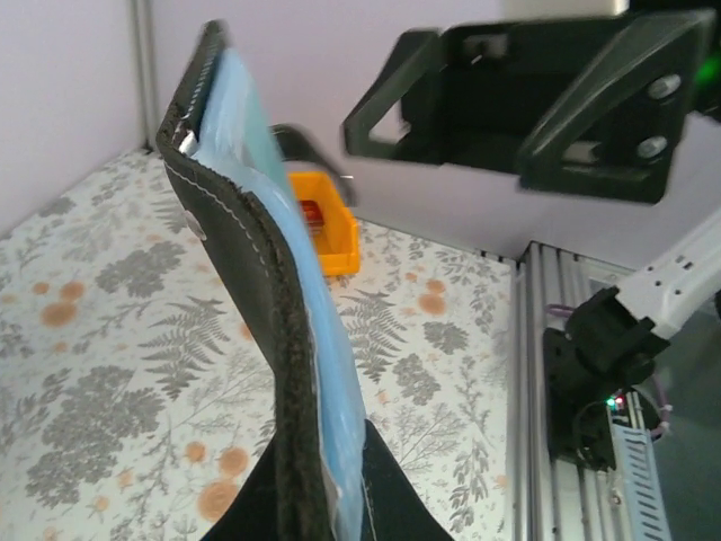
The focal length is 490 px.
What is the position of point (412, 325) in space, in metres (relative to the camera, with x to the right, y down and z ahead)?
(0.068, 0.073, 0.663)

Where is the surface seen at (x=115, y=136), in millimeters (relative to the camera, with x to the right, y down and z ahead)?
(-428, -233, 814)

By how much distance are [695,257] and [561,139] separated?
408mm

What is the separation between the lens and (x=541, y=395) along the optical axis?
0.614 metres

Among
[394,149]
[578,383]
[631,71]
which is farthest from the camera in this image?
[578,383]

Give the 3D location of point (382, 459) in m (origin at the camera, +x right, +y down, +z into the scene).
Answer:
(0.003, 0.028, 0.073)

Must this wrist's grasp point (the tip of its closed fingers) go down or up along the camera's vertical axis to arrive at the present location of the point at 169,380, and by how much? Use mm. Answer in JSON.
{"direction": "down", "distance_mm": 87}

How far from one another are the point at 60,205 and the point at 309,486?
79.6 centimetres

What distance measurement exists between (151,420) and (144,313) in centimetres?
15.2

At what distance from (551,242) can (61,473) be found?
0.778m

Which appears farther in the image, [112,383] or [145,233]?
[145,233]

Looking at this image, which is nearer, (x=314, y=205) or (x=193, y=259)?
(x=193, y=259)

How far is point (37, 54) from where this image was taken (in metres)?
0.599

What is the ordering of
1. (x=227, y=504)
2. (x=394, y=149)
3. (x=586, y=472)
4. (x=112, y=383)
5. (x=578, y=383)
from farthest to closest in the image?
(x=578, y=383) → (x=586, y=472) → (x=112, y=383) → (x=227, y=504) → (x=394, y=149)

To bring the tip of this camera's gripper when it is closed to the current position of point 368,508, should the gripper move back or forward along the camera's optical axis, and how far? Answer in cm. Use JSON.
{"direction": "back", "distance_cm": 3.5}

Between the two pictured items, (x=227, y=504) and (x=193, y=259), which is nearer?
(x=227, y=504)

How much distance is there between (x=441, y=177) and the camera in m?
0.832

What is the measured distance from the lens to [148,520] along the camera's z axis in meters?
0.415

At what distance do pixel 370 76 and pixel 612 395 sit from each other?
1.795 ft

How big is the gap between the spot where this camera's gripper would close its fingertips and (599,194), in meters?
0.139

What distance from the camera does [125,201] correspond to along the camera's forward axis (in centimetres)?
73.9

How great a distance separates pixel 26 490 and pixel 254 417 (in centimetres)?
21.6

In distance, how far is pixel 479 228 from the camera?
34.31 inches

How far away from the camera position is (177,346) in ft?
1.833

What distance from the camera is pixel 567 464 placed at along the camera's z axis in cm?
54.9

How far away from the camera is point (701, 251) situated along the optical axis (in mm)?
477

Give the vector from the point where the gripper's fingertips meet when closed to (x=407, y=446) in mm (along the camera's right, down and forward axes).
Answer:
(55, 154, 430)
